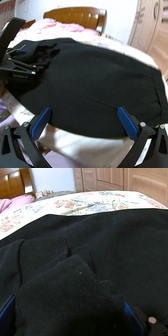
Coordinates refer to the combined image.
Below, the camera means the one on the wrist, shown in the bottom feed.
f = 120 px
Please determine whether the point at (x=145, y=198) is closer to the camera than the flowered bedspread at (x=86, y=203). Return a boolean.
false
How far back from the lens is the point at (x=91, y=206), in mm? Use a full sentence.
The distance between the lens and the point at (x=91, y=206) is 319 millimeters.
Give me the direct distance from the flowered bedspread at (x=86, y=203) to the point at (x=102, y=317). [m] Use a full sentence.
Measured in 3D, the distance from the flowered bedspread at (x=86, y=203) to the point at (x=102, y=317) is 0.340 meters.
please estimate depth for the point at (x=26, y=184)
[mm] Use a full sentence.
The point at (x=26, y=184) sits 1258 millimeters from the camera.
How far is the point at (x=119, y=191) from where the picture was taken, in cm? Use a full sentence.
From the viewpoint of this photo, the point at (x=119, y=191) is 48.4 centimeters away.
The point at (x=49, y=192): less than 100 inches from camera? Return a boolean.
true
